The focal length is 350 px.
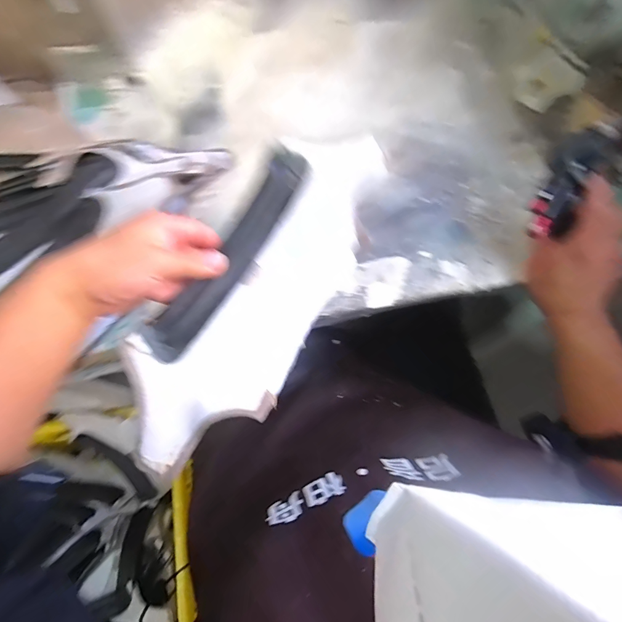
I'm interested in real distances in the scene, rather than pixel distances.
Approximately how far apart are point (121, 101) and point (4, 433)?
1.867 ft

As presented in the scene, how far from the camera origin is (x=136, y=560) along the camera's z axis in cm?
74.7

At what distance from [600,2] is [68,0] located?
0.818 m

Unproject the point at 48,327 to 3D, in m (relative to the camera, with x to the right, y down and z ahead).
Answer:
(-0.200, 0.012, 0.265)

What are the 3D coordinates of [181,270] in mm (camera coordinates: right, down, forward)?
(-114, -36, 307)

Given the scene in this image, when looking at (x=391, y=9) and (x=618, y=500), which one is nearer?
(x=618, y=500)

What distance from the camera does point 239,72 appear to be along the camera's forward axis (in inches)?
22.97

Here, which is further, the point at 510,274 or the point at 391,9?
the point at 391,9

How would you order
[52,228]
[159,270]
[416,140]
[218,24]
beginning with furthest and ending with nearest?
[218,24] → [416,140] → [52,228] → [159,270]

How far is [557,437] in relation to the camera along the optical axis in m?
0.414

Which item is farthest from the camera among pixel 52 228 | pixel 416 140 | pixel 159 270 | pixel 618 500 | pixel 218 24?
pixel 218 24

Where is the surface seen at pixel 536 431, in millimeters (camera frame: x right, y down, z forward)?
(275, 147, 426)

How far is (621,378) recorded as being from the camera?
0.391 m

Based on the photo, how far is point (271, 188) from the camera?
0.340 meters

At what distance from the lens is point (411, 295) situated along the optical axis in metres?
0.448

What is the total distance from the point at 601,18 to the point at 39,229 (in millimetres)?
898

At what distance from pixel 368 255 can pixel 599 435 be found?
33.5cm

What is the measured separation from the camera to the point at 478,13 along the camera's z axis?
0.711 metres

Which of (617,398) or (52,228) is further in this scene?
(52,228)

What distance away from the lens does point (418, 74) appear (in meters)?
0.585

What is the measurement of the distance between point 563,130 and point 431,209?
0.770 feet

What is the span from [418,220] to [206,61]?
1.491 feet

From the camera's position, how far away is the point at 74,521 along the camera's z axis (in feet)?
2.438
